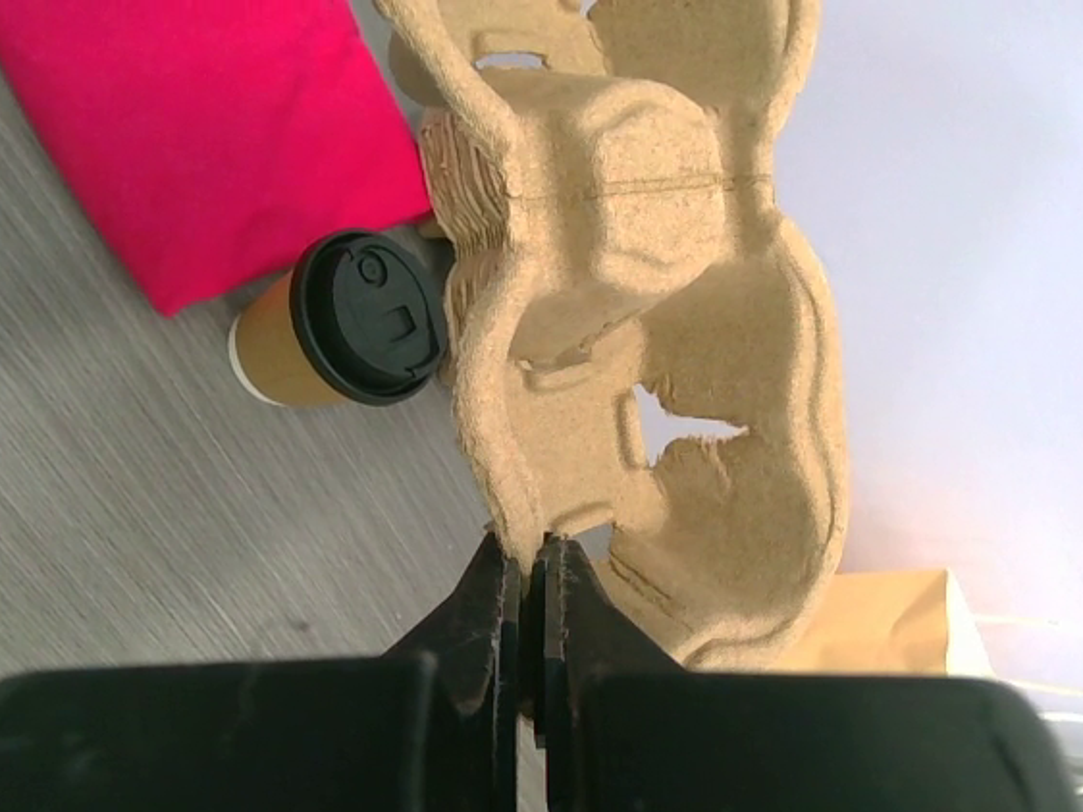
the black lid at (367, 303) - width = 80 millimeters
